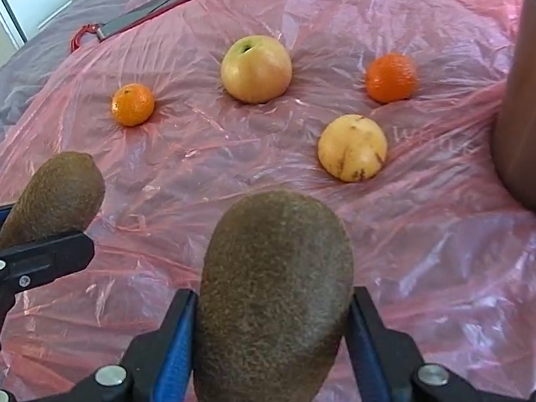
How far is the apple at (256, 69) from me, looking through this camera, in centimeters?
35.5 cm
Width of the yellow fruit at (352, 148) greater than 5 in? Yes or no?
no
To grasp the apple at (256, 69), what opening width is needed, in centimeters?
6.8 cm
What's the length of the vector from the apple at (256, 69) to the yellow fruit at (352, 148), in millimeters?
124 mm
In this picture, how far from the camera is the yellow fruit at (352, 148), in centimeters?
29.3 cm
